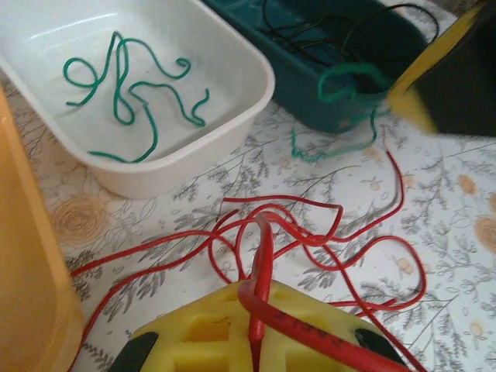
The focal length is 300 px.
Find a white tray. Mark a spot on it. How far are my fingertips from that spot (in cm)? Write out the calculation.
Where the fingertips would meet: pixel (256, 296), depth ≈ 9.4 cm
White tray: pixel (262, 85), depth ≈ 24.2 cm
Ahead = object depth − fingertip depth = 24.2 − 9.4 = 14.8 cm
Right of the fingertips ≈ 0.8 cm
Down from the fingertips ≈ -11.5 cm
Total distance = √(ahead² + right² + down²) = √(14.8² + 0.8² + (-11.5)²) = 18.8 cm
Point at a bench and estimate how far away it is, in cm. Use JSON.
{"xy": [449, 233], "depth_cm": 27.2}
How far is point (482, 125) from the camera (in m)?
0.150
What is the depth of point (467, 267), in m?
0.258
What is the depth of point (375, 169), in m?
0.294
